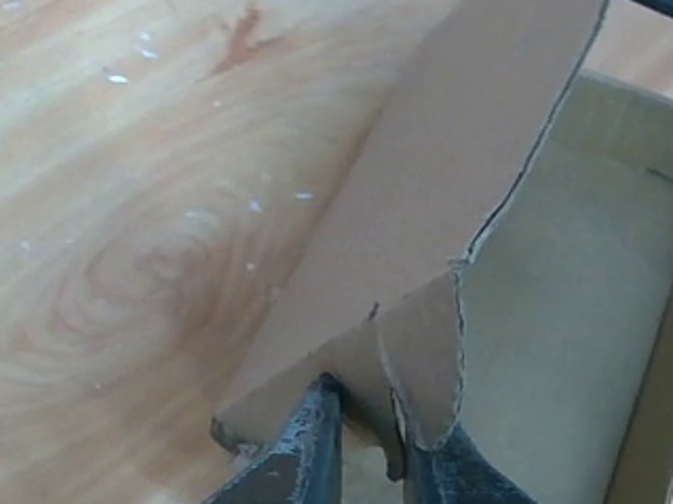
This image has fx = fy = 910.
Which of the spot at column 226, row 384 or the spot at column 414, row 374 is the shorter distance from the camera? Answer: Between the spot at column 226, row 384 and the spot at column 414, row 374, the one closer to the camera is the spot at column 414, row 374.
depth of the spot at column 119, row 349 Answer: Relative to the camera, the spot at column 119, row 349 sits at a depth of 21.3 centimeters.
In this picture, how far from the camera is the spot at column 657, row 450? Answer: In camera coordinates, the spot at column 657, row 450 has a depth of 24.4 centimeters.
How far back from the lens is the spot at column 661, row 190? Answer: The distance from the camera to the spot at column 661, row 190 is 28.3 centimeters.
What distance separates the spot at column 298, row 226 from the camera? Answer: The camera depth at the spot at column 298, row 226 is 24.0 centimeters.
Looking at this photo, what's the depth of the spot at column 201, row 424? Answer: Measured from the camera, the spot at column 201, row 424 is 21.6 centimeters away.
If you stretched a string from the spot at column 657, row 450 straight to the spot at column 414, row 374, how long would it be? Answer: The distance of the spot at column 657, row 450 from the spot at column 414, row 374 is about 14.6 centimeters.
